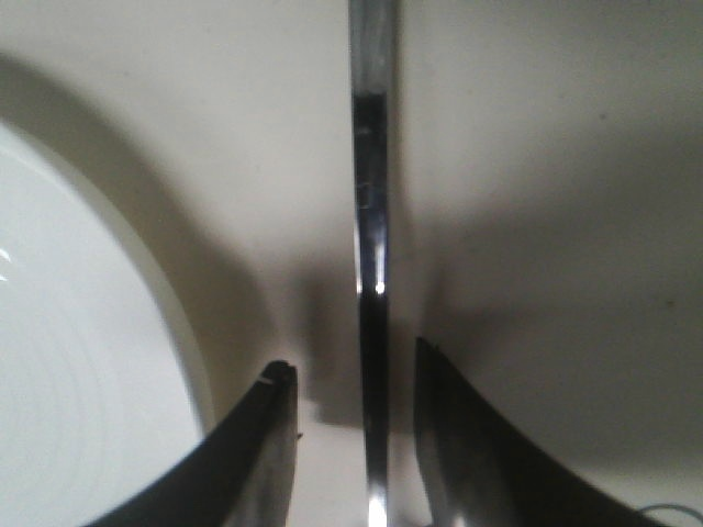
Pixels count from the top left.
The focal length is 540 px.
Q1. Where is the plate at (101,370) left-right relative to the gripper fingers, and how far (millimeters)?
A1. left: 69 millimeters

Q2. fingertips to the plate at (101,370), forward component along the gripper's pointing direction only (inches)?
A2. about 1.0 inches

